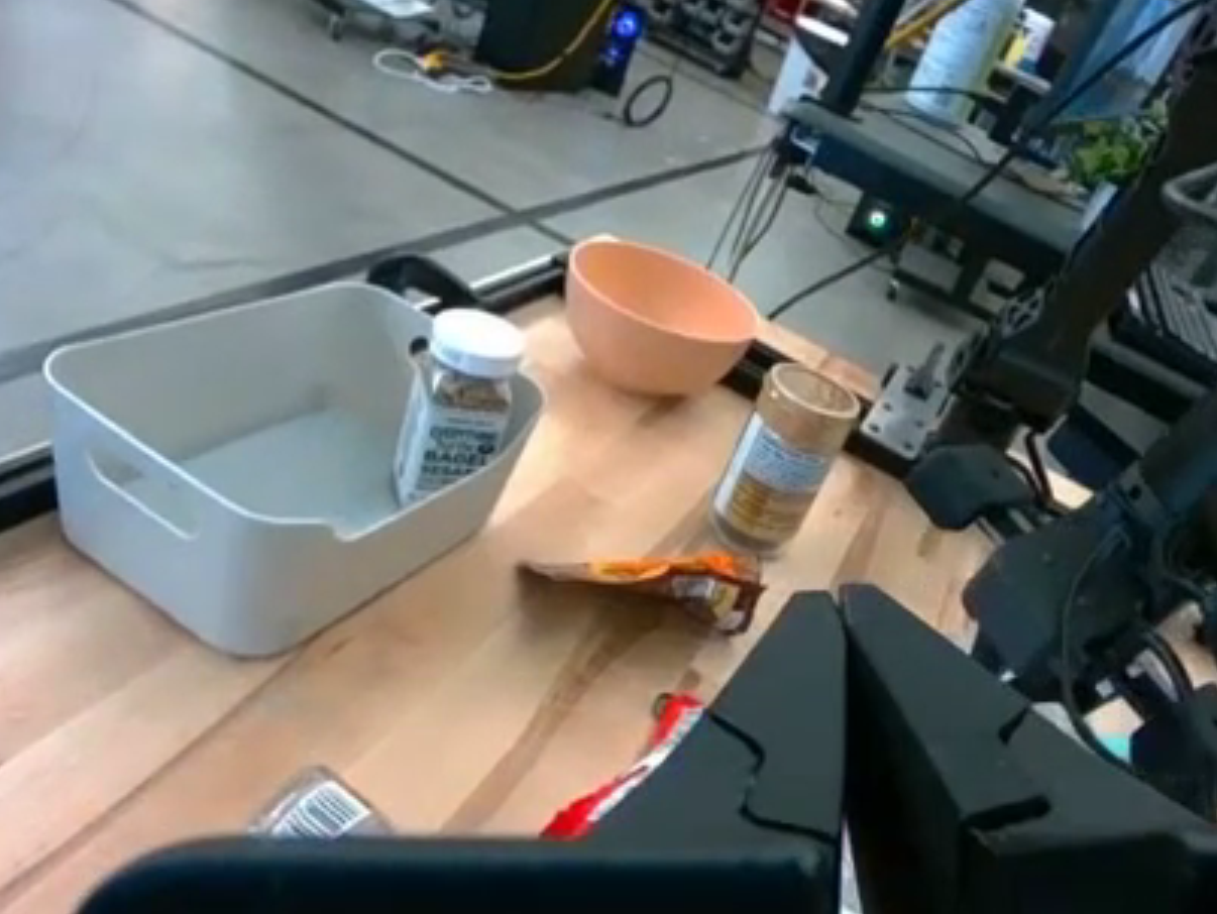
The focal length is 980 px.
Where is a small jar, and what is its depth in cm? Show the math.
Position in the image: (446, 446)
Edge pixels: (412, 401), (507, 423)
Size in the image = sqrt((507 - 412)^2 + (423 - 401)^2) = 98 px
Real size ≈ 4.7 cm
Distance = focal length * real size / size in the image = 980 * 4.7 / 98 = 47.0 cm
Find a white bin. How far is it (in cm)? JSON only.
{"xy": [225, 407], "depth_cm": 49.2}
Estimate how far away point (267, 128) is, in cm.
312.8
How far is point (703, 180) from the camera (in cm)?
447.3
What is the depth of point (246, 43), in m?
3.693
